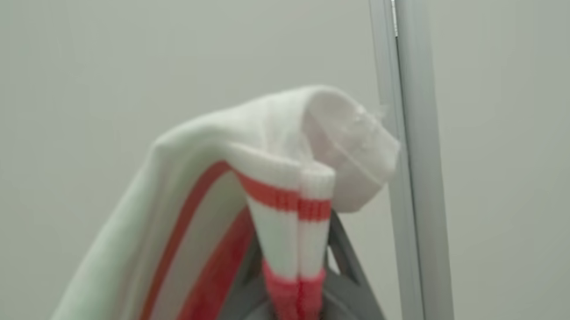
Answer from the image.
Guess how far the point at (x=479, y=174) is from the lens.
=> 51.6cm
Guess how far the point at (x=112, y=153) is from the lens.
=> 47.9cm
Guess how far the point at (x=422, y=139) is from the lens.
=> 51.4cm
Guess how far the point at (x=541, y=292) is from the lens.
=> 52.1cm
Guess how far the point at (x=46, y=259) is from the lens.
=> 46.7cm
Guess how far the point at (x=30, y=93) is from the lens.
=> 47.3cm
